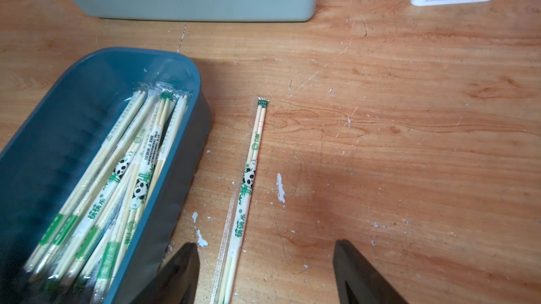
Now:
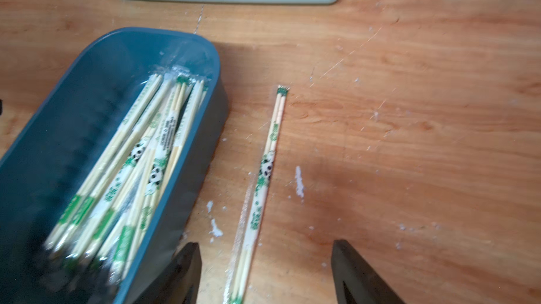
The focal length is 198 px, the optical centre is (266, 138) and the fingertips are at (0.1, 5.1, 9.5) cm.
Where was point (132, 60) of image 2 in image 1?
[115, 78]
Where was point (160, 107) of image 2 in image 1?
[144, 123]
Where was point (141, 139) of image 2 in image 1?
[126, 154]
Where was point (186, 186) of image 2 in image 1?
[170, 199]
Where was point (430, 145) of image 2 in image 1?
[398, 147]
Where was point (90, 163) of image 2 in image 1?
[73, 181]
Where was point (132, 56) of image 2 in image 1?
[116, 74]
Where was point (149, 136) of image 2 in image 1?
[133, 152]
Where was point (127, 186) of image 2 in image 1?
[111, 203]
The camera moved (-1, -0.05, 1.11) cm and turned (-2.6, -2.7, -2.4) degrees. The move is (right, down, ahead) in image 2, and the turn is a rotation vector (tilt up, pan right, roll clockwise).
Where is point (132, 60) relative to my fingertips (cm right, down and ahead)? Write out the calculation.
Same point in image 1: (115, 78)
Lens distortion: small
Corrected for the turn = (115, 78) rotated by (2.6, 2.7, 2.4) degrees = (130, 64)
Parallax in y = 64 - 60 = 4 px, too small to triangulate
Depth: about 24.1 cm
Right of the camera: about -16.3 cm
Down from the camera: about -8.9 cm
From the fingertips = (right, down, depth) - fingertips = (-16.3, -8.9, 24.1) - (0.1, 5.1, 9.5) = (-16.4, -14.0, 14.6) cm
Between the fingers? no
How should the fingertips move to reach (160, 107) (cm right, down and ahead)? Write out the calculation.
Same point in image 1: (144, 123)
Lens distortion: small
Corrected for the turn = (144, 123) rotated by (2.6, 2.7, 2.4) degrees = (157, 110)
Parallax in x = 157 - 160 = -3 px, too small to triangulate
Depth: about 24.5 cm
Right of the camera: about -13.0 cm
Down from the camera: about -3.6 cm
From the fingertips = (right, down, depth) - fingertips = (-13.0, -3.6, 24.5) - (0.1, 5.1, 9.5) = (-13.1, -8.7, 15.0) cm
Between the fingers? no
